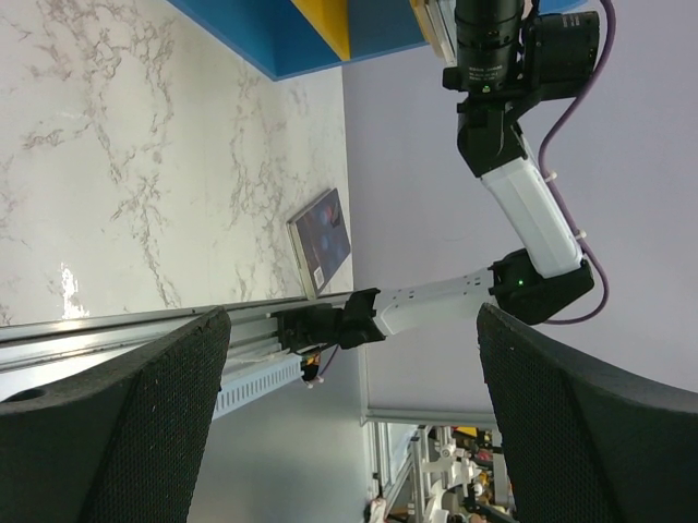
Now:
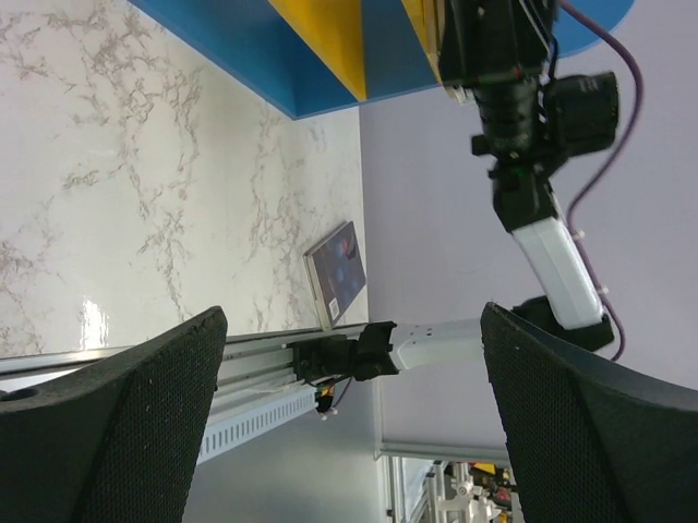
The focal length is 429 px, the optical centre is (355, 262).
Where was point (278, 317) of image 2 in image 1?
[262, 286]
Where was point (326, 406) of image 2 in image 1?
[312, 375]
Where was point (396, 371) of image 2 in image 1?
[382, 337]
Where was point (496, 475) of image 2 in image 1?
[478, 437]
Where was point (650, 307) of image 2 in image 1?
[632, 273]
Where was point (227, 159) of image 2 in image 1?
[204, 121]
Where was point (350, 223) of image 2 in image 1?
[334, 191]
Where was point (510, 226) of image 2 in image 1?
moved
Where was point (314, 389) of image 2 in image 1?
[300, 358]
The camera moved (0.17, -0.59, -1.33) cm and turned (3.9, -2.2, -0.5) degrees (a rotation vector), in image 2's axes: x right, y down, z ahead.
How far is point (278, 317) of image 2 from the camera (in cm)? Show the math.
In image 1: (262, 286)
Lens distortion: small
Without the rotation = (262, 286) rotated by (-3.9, 2.2, 0.5) degrees = (278, 314)
Parallax in y = 314 - 317 = -3 px, too small to triangulate
Estimated depth ≈ 66.5 cm
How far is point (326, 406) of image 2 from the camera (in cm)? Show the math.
In image 1: (312, 375)
Lens distortion: small
Without the rotation = (312, 375) rotated by (-3.9, 2.2, 0.5) degrees = (327, 406)
Parallax in x = 327 - 326 = 1 px, too small to triangulate
Estimated depth ≈ 76.6 cm
